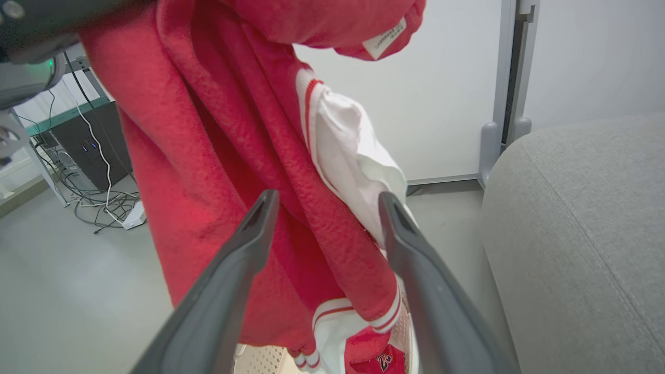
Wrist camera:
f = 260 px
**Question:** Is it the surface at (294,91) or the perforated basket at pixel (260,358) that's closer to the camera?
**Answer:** The surface at (294,91), it seems.

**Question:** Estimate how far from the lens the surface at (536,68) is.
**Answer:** The camera is 0.575 meters from the surface at (536,68).

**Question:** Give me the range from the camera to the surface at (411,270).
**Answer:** 0.074 meters from the camera.

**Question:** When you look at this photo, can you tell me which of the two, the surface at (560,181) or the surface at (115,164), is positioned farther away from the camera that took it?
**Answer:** The farther one is the surface at (115,164).

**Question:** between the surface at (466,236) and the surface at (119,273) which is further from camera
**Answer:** The surface at (119,273) is deeper.

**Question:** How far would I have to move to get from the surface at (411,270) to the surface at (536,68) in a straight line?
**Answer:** The distance is about 0.745 meters.

